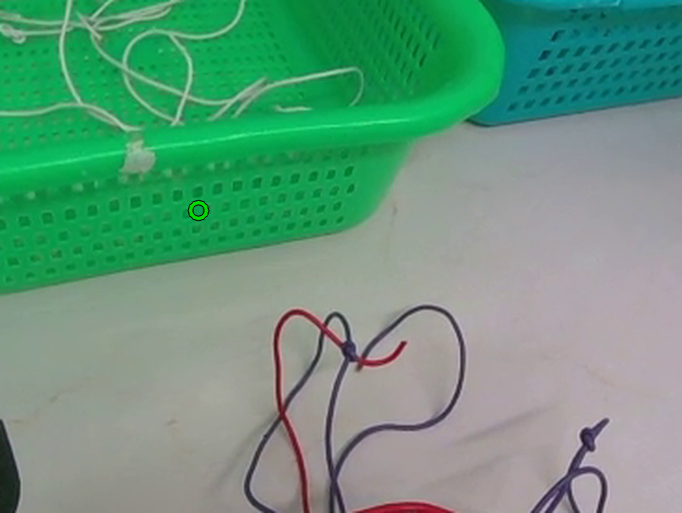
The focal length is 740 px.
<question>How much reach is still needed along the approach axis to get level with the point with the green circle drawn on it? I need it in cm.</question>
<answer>about 17.1cm</answer>
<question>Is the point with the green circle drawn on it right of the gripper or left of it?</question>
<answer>left</answer>
